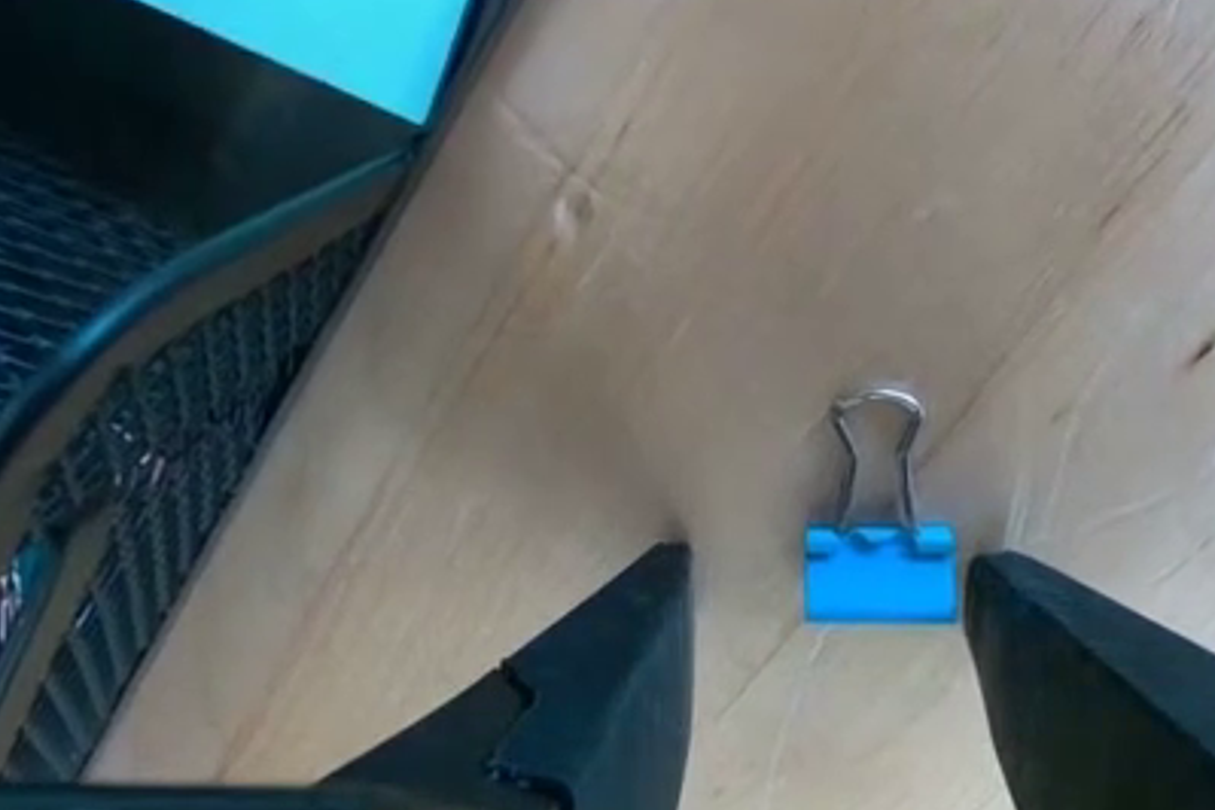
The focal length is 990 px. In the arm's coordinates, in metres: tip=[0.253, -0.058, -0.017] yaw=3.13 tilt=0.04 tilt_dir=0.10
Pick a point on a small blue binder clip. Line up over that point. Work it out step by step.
Small blue binder clip: pixel (881, 570)
Going straight down, the gripper lands at: (812, 587)
Offset right in the image ≈ 0.007 m
Offset up in the image ≈ 0.004 m
Image right, in the arm's axes = (cos(yaw), sin(yaw)) = (cos(3.13), sin(3.13)) = (-1.000, 0.012)
Image up, in the arm's axes = (-sin(yaw), cos(yaw)) = (-0.012, -1.000)
Move = offset right × image right + offset up × image up = 0.007 × (-1.000, 0.012) + 0.004 × (-0.012, -1.000) = (-0.007, -0.004) m
Goal = tip + move = (0.253, -0.058) + (-0.007, -0.004) = (0.246, -0.062) m
Distance to move = √((-0.007)² + (-0.004)²) = 0.008 m
Lined up already (within 0.02 m)? 0.008 < 0.02, so yes
